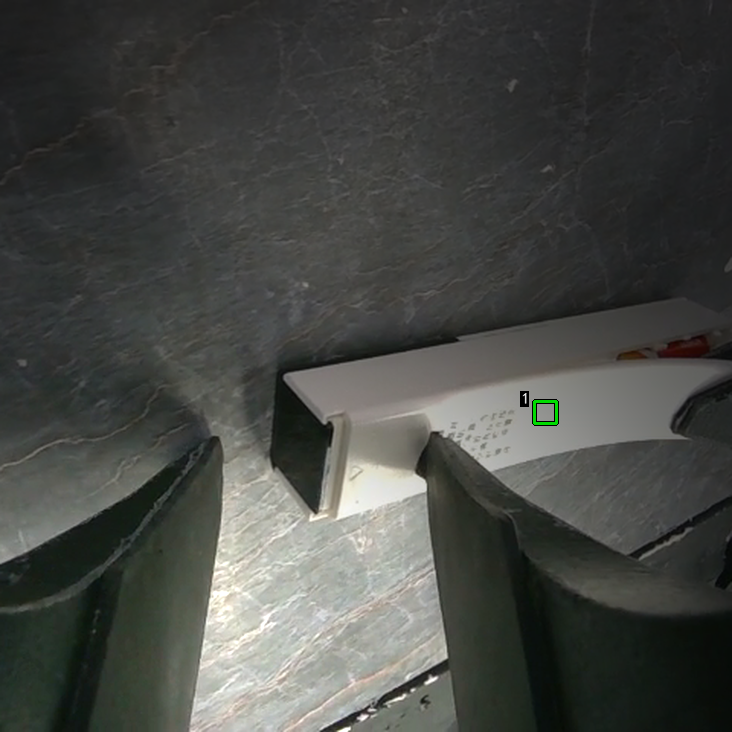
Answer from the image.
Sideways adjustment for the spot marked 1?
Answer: Right 55 mm
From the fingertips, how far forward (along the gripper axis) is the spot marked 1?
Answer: 15 mm
